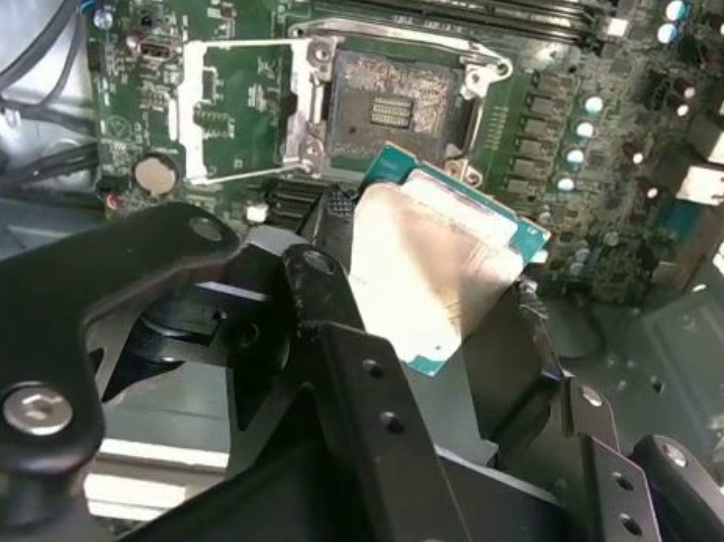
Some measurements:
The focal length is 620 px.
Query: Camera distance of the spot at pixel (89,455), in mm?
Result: 61
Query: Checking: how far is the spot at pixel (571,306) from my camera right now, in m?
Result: 0.348
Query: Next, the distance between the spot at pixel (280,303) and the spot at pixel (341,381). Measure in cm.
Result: 3.0
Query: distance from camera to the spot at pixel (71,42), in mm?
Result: 304
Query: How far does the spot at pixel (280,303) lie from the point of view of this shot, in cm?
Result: 10.7
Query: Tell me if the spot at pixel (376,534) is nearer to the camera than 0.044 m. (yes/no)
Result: No.
